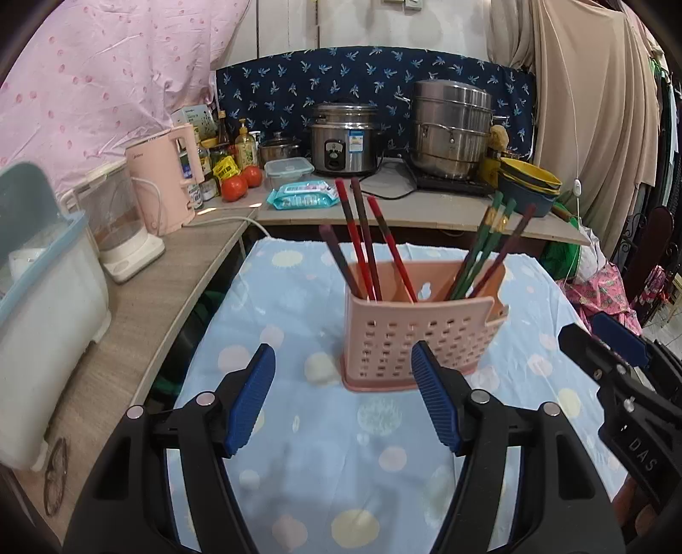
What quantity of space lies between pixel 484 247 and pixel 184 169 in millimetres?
663

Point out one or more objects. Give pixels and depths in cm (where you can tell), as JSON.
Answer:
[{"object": "steel steamer", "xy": [451, 127], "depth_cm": 63.9}, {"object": "wipes pack", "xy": [304, 194], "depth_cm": 65.4}, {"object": "pink kettle", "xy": [164, 187]}, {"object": "caddy", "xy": [420, 336]}, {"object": "tabletop", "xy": [298, 468], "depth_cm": 21.9}, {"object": "rice cooker", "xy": [343, 141], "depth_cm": 77.2}]

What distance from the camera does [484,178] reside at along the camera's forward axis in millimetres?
882

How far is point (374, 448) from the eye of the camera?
23.9 cm

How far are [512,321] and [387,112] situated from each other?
3.170ft

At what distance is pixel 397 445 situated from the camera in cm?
24.1

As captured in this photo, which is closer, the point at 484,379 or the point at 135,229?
the point at 484,379

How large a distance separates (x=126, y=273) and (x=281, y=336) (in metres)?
0.35

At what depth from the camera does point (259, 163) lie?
0.97 meters

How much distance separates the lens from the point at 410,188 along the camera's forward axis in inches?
31.22

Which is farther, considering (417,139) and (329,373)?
(417,139)

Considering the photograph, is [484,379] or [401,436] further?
[484,379]

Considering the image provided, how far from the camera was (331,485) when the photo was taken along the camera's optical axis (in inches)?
8.10

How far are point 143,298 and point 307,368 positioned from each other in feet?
1.02

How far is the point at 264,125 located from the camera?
40.25 inches

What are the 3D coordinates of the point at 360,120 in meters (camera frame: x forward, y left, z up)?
(0.757, -0.062, 0.517)

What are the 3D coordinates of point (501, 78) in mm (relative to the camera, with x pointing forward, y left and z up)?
(738, -697, 868)

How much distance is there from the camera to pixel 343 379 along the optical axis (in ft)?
1.01
